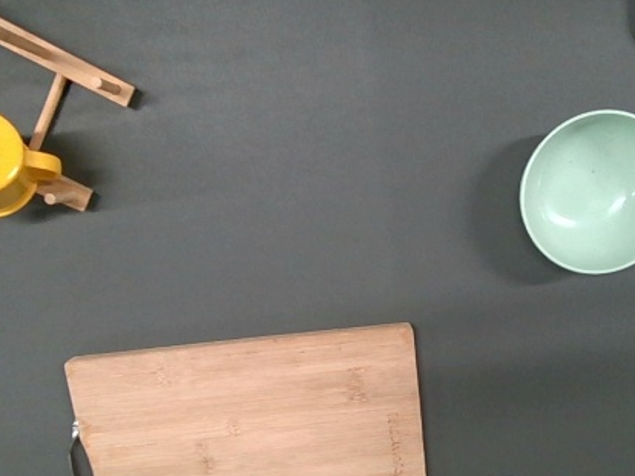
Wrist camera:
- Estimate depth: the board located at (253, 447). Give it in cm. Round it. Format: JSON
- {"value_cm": 57}
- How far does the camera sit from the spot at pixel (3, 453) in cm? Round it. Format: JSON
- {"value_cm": 59}
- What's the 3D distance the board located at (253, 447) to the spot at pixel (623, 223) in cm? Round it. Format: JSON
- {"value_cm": 40}
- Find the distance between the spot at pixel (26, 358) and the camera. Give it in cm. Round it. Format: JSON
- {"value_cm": 58}
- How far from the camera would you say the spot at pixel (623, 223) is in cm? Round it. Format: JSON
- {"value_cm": 52}
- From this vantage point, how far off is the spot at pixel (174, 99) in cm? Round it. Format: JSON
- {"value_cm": 54}
